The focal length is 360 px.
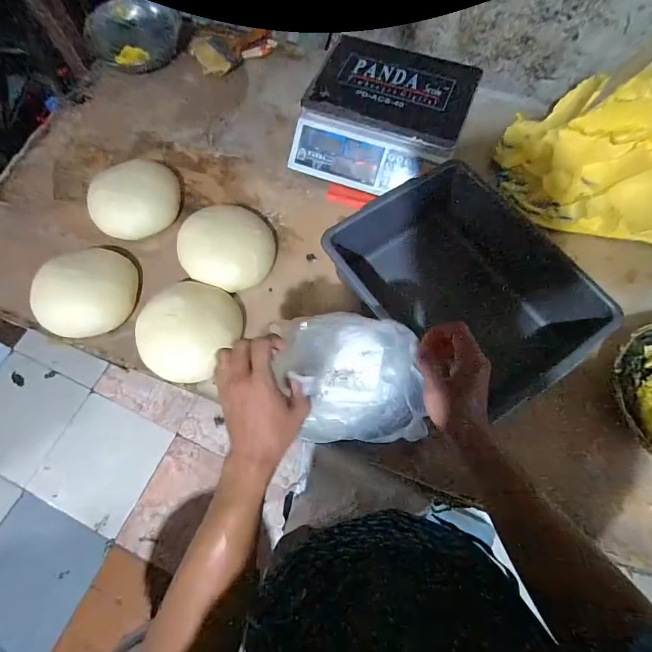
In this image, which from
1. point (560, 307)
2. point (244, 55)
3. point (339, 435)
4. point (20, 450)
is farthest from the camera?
point (20, 450)

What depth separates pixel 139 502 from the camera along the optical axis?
131.2 cm

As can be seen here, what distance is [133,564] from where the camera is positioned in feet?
4.119

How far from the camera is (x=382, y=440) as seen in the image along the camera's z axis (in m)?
0.480

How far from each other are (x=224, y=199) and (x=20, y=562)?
1.583 m

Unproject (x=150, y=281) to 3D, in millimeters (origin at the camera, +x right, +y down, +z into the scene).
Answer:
(-359, -91, 741)

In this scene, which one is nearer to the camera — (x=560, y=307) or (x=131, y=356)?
(x=560, y=307)

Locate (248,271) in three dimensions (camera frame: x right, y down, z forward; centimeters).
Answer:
(-15.0, -10.5, 69.9)

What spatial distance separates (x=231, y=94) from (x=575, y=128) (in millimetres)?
806

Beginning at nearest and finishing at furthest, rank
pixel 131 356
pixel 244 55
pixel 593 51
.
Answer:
pixel 131 356 < pixel 244 55 < pixel 593 51

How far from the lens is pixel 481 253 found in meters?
0.671

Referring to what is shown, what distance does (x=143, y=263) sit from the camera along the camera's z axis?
2.511 feet

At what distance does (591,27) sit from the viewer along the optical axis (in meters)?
1.071

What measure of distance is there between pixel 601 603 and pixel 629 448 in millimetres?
304

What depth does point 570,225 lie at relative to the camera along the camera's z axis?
766 millimetres

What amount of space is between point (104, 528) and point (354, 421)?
134.5 centimetres

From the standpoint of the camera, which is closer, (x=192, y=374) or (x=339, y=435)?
(x=339, y=435)

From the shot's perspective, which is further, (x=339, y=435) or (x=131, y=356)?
(x=131, y=356)

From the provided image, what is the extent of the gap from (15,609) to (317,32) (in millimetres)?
2456

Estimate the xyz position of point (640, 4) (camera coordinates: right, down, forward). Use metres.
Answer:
(0.847, -0.864, 0.977)

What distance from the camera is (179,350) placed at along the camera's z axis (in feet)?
2.018

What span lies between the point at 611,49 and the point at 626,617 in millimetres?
1448

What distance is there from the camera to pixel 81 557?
57.16 inches
